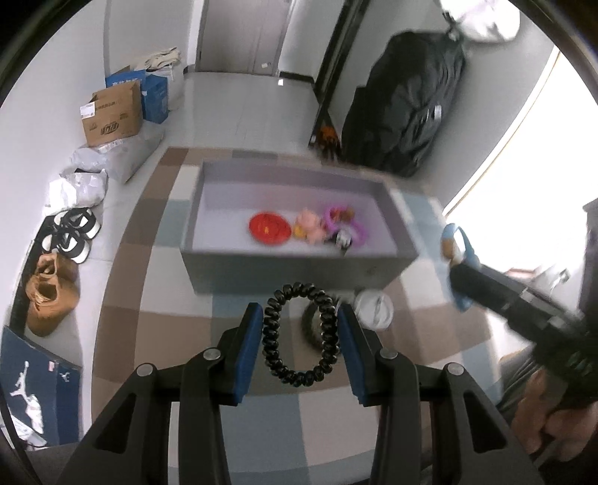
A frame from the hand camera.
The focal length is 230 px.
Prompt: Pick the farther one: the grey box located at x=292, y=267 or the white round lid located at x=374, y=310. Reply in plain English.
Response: The white round lid.

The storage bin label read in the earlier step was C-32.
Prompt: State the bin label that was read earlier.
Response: C-32

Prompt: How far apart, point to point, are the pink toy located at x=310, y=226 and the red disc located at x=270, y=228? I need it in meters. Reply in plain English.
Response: It's about 0.039 m.

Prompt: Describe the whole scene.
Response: A table with a checked cloth stands in a pale room, with an open box of small items on it and a gripper in front. Shoes, bags and cardboard boxes line the floor on the left, and a black bag hangs on the right. A second gripper-like tool and part of a hand can be seen at the right edge.

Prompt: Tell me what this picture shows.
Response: A gripper holds a dark coiled ring over a checked cloth, near an open grey box with a few small colourful items inside.

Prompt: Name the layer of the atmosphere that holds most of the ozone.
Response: The stratosphere

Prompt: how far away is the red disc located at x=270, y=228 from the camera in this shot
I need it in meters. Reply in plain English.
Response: It's 0.223 m away.

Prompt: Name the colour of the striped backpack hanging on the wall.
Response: It's black, and it isn't striped.

